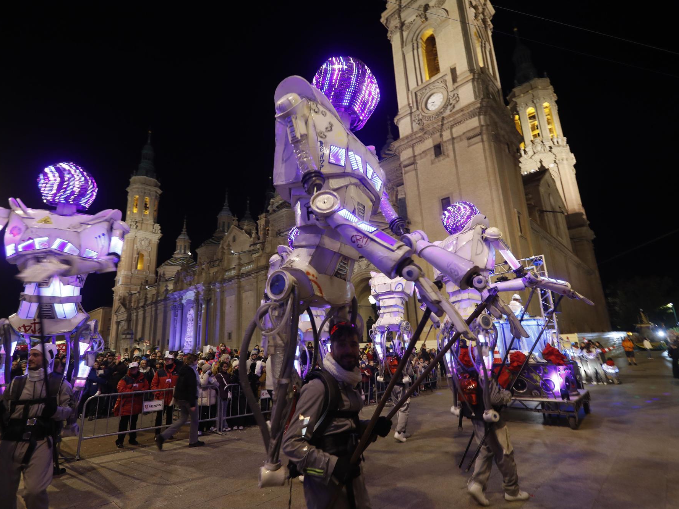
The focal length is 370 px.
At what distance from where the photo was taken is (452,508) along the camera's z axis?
3618mm

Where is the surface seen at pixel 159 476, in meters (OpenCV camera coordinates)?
(-2.44, 3.01, 4.90)

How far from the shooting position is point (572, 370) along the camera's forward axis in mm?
8280

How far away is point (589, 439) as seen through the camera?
604cm

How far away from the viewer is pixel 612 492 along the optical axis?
3.86 meters

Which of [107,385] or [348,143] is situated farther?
[107,385]

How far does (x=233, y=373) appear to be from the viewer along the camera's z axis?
30.9 feet

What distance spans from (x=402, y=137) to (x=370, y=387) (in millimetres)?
16170

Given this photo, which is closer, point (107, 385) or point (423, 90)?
point (107, 385)

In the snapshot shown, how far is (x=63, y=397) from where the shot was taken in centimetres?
397

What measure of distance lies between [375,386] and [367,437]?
7857 mm

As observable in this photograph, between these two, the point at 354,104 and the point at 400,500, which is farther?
the point at 354,104

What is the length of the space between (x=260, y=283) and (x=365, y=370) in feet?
81.4

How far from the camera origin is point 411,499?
381 cm

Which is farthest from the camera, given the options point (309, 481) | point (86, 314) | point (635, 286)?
point (635, 286)

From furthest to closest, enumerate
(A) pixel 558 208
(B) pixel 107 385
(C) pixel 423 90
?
(A) pixel 558 208, (C) pixel 423 90, (B) pixel 107 385

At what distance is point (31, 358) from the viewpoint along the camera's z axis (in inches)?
143

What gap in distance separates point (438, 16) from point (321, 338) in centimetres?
2427

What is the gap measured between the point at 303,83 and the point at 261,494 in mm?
4761

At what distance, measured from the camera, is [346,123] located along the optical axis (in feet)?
16.8

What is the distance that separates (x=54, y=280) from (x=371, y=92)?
548 cm

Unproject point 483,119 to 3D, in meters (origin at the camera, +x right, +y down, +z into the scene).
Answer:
(7.69, -7.27, 19.93)

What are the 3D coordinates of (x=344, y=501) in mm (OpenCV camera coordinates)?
(30, 1591, 2362)
